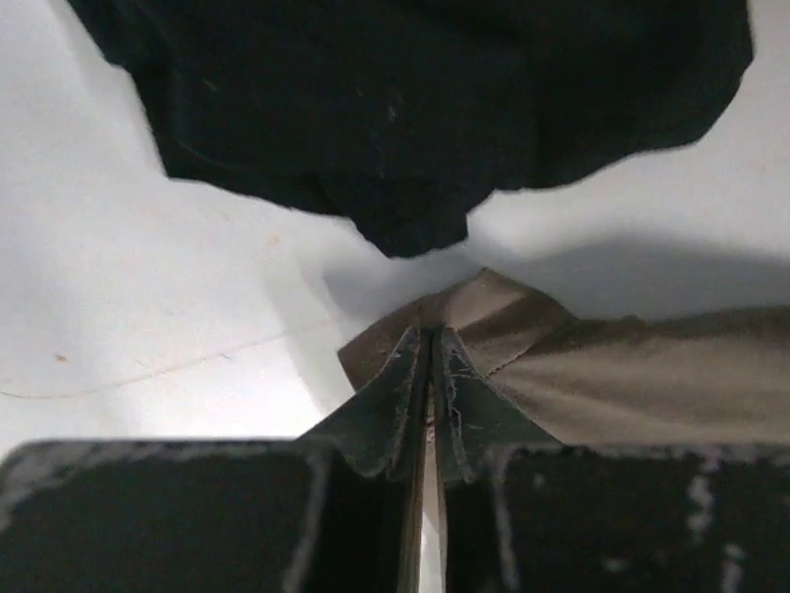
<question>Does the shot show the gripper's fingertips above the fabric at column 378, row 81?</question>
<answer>No.</answer>
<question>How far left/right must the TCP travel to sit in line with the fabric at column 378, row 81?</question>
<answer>0.9 cm left.</answer>
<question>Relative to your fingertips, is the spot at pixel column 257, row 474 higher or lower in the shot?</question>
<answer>Lower.</answer>
